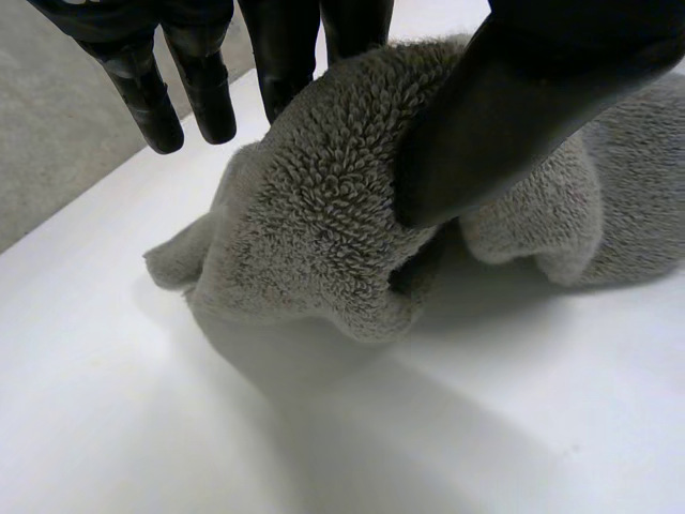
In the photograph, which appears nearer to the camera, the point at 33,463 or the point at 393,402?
the point at 393,402

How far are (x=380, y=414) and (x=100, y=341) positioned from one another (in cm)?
24.3

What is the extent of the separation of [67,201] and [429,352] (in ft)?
1.959

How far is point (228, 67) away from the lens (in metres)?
0.703

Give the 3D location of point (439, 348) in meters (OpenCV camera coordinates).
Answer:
(0.051, 0.047, 0.225)

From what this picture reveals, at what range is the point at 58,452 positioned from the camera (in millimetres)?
263

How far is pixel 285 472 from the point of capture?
205 millimetres

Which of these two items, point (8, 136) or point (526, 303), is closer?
point (526, 303)

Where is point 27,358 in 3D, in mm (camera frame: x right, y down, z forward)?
(-268, 83, 352)

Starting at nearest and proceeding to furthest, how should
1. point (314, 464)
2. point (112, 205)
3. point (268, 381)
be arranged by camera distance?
1. point (314, 464)
2. point (268, 381)
3. point (112, 205)

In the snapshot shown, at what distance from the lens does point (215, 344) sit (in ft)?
0.923

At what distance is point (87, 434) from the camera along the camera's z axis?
0.868ft

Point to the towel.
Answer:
[321,225]

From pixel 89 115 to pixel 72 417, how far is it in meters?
0.473

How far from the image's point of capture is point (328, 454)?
0.669 ft

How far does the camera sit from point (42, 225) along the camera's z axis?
0.583 m

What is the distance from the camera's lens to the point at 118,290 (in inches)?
14.80

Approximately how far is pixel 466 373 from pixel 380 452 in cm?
5.7
